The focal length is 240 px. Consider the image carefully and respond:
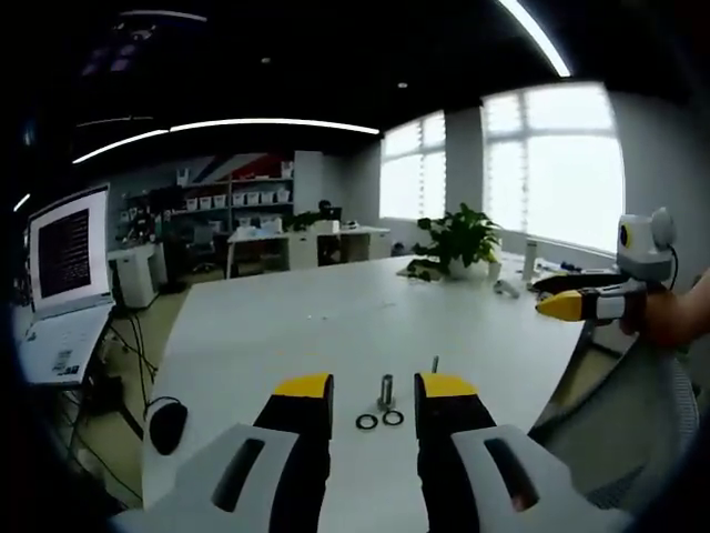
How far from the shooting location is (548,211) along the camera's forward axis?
1911mm

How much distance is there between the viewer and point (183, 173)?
143.44 inches

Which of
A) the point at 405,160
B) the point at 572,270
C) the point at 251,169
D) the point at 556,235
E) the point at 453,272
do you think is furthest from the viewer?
the point at 251,169

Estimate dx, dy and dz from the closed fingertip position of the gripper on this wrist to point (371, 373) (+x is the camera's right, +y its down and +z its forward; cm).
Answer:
(0.1, 15.8, 32.0)

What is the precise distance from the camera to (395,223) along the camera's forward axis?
421.0 cm

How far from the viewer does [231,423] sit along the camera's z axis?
0.897 feet

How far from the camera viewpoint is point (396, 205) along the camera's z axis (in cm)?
416.2

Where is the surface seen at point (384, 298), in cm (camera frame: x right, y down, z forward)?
(4.7, 10.1, 85.8)

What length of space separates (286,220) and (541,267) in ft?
11.02

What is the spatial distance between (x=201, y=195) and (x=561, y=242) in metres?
6.26

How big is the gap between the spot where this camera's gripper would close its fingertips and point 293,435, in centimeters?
7.0

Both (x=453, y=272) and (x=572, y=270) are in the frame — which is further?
(x=572, y=270)

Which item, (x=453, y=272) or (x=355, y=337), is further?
(x=453, y=272)

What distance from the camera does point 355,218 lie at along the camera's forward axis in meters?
5.36

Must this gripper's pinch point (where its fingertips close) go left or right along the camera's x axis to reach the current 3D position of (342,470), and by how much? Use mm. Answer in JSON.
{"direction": "left", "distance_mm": 37}

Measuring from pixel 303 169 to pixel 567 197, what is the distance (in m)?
5.25

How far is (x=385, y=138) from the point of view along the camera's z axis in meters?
4.15

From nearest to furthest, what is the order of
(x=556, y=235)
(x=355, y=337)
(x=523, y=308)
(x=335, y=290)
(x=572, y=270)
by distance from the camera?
(x=355, y=337) → (x=523, y=308) → (x=335, y=290) → (x=572, y=270) → (x=556, y=235)

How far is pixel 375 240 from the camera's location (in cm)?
353.7

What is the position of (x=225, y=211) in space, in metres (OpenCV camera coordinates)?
(-3.208, -1.298, 4.319)

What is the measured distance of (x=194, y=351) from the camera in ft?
1.45

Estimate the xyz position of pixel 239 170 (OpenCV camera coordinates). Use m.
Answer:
(-3.037, -2.291, 4.394)

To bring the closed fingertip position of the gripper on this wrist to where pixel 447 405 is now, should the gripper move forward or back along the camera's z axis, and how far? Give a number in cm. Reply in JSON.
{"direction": "back", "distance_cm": 4.9}

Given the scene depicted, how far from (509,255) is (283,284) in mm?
1770

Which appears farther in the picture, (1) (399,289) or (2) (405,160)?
(2) (405,160)

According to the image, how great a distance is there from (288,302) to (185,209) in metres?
5.02

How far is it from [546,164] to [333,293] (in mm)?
2520
